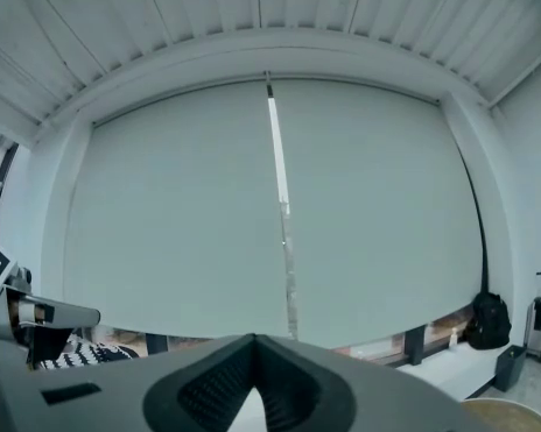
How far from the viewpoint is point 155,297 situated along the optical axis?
801mm

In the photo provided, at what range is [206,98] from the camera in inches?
48.74

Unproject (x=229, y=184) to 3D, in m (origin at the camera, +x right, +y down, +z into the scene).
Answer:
(-0.234, -0.183, 1.000)

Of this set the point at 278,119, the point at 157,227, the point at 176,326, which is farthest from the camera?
the point at 278,119

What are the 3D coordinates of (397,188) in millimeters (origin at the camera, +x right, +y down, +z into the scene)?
(798, -202, 1015)

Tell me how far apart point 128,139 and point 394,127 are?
2041mm

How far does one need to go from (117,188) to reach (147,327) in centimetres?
97.7

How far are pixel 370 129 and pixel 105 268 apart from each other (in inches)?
79.86

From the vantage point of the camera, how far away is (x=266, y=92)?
124.1 cm

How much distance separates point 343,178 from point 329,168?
10.2cm

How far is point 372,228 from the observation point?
92.8 centimetres

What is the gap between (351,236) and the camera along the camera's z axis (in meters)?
0.910

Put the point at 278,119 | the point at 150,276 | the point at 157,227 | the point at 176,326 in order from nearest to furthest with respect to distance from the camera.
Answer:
the point at 176,326, the point at 150,276, the point at 157,227, the point at 278,119

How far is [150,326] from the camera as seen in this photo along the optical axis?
747 mm

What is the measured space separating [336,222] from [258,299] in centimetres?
57.8

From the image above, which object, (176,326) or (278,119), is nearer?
(176,326)

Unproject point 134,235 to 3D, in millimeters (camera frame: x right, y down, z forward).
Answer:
(-835, 93, 912)

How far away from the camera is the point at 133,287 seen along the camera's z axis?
32.13 inches

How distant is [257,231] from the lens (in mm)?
917

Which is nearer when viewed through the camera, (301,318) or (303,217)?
(301,318)

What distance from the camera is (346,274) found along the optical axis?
84.8cm

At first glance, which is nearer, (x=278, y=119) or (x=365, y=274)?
(x=365, y=274)

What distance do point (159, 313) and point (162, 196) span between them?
27.63 inches
